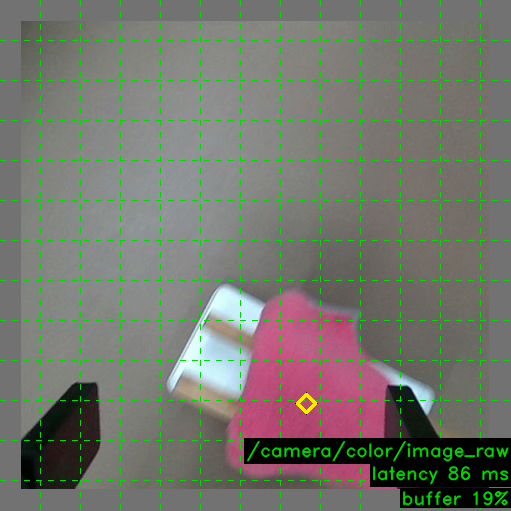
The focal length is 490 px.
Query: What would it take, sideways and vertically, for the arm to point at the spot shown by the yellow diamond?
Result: 1.2 inches right and 3.2 inches down
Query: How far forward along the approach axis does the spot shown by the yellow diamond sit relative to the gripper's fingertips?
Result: 6.1 inches
